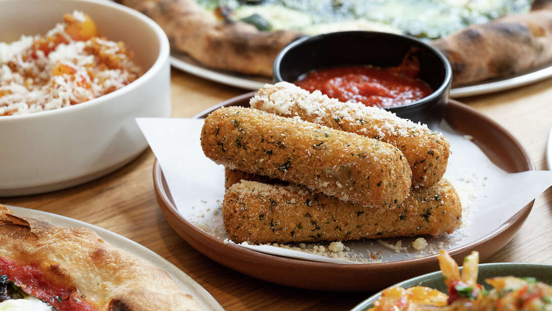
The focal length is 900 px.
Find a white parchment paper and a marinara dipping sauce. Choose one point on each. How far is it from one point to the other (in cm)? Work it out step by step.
White parchment paper: pixel (462, 173), depth ~ 42.8 cm
Marinara dipping sauce: pixel (371, 83), depth ~ 47.1 cm
Offset in the image plane ~ 6.2 cm
Depth offset = 47.1 - 42.8 = 4.3 cm
Total distance = sqrt(offset in the image plane**2 + depth offset**2) = sqrt(6.2**2 + 4.3**2) = 7.5 cm
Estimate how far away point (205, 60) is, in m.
0.554
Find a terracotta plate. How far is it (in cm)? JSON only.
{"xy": [357, 273], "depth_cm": 35.4}
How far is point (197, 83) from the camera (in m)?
0.552
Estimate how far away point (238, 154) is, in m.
0.379
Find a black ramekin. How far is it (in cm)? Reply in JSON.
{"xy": [371, 56], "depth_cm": 49.3}
